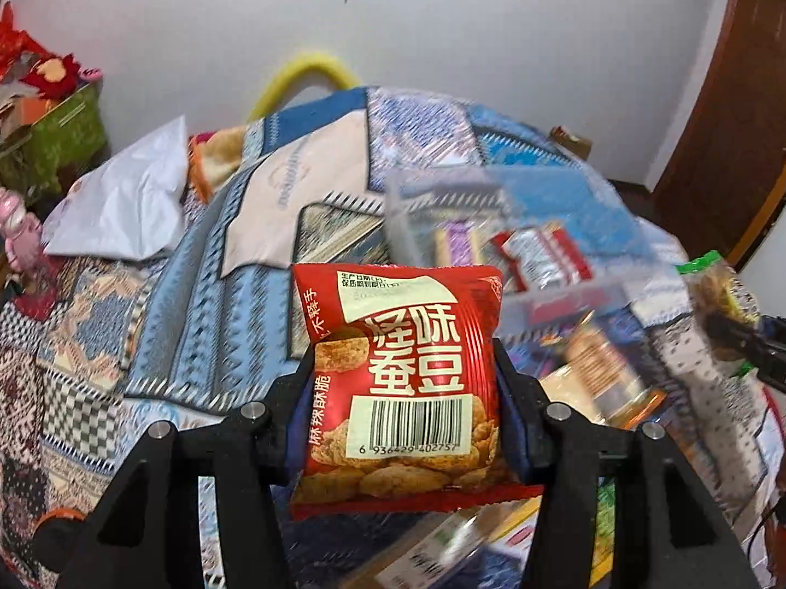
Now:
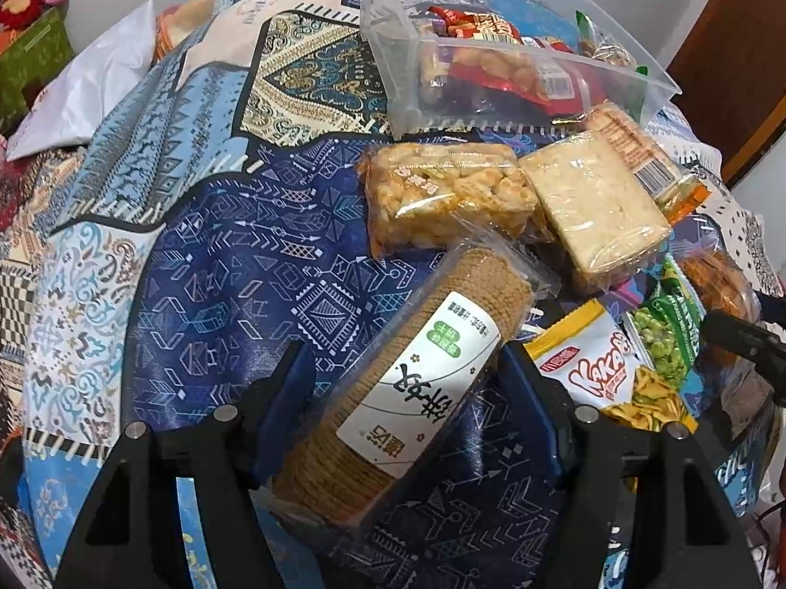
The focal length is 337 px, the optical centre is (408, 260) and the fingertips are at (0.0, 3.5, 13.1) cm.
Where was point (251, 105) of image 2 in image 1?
[298, 321]
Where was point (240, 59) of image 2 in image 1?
[281, 258]
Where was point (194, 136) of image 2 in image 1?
[250, 344]
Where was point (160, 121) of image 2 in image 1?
[212, 306]
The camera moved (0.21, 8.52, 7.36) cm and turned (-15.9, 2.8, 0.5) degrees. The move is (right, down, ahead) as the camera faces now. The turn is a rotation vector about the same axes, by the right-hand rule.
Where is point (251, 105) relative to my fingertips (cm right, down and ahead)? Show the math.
In image 1: (298, 321)
Lens distortion: too large to triangulate
Depth ≈ 20.0 cm
Right of the camera ≈ -11.0 cm
Down from the camera ≈ -10.9 cm
From the fingertips = (right, down, depth) - fingertips = (-11.0, -10.9, 20.0) - (0.0, 3.5, 13.1) = (-11.0, -14.4, 6.9) cm
Between the fingers? no
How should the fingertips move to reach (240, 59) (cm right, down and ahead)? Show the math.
In image 1: (281, 258)
Lens distortion: too large to triangulate
Depth ≈ 22.3 cm
Right of the camera ≈ -14.3 cm
Down from the camera ≈ -17.2 cm
From the fingertips = (right, down, depth) - fingertips = (-14.3, -17.2, 22.3) - (0.0, 3.5, 13.1) = (-14.3, -20.7, 9.2) cm
Between the fingers? no
